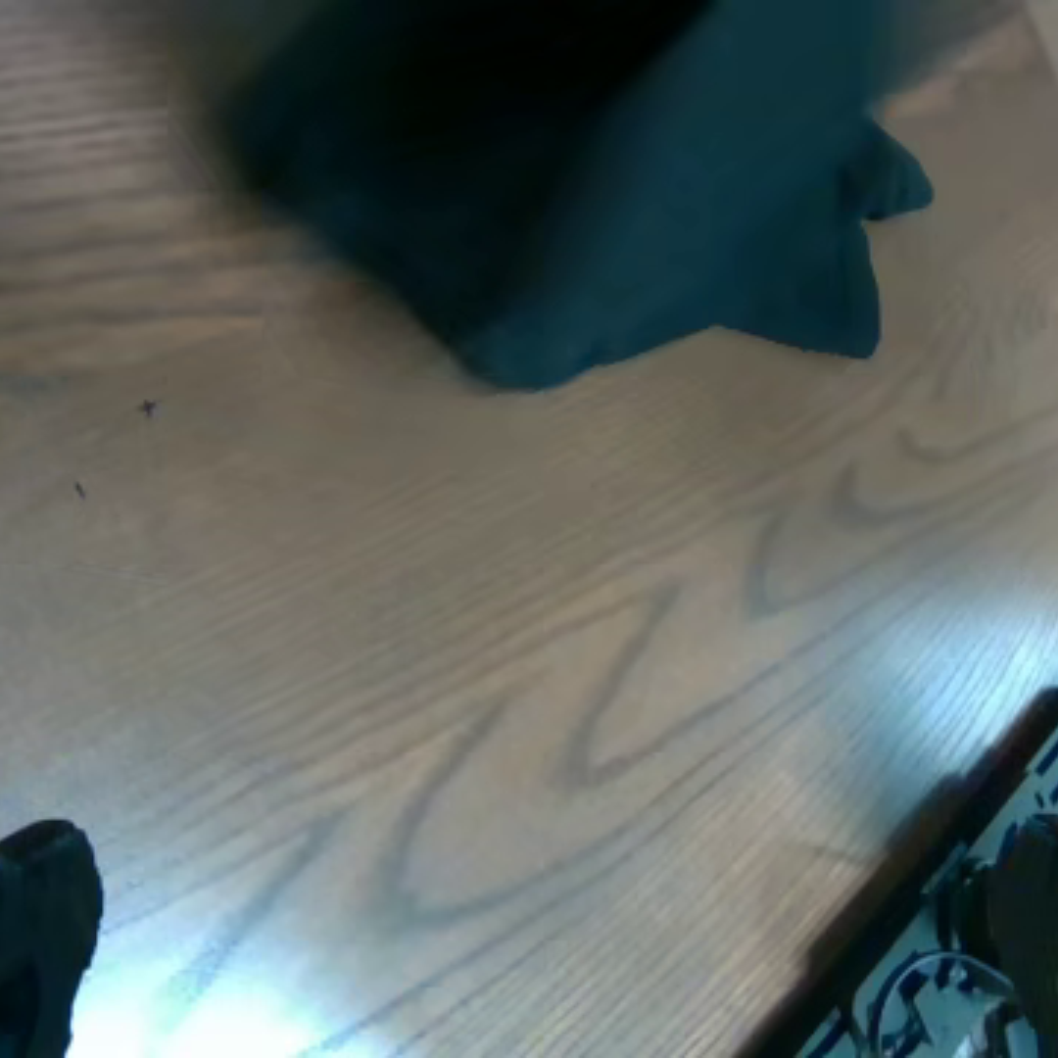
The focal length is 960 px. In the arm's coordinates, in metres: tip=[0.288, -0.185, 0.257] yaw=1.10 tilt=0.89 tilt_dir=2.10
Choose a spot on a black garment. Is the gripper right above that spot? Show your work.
Black garment: at (506, 157)
Going straight down, the gripper lands at: (93, 798)
Error right in the image ≈ 0.143 m
Error up in the image ≈ 0.293 m
Image right, in the arm's axes = (cos(yaw), sin(yaw)) = (cos(1.10), sin(1.10)) = (0.454, 0.891)
Image up, in the arm's axes = (-sin(yaw), cos(yaw)) = (-0.891, 0.454)
Move = error right * image right + error up * image up = 0.143 * (0.454, 0.891) + 0.293 * (-0.891, 0.454) = (-0.196, 0.260) m
New position = tip + move = (0.288, -0.185) + (-0.196, 0.260) = (0.092, 0.075) m
Length of the move = sqrt((-0.196)^2 + 0.260^2) = 0.326 m
Lined up (within 0.02 m)? 0.326 >= 0.02, so no
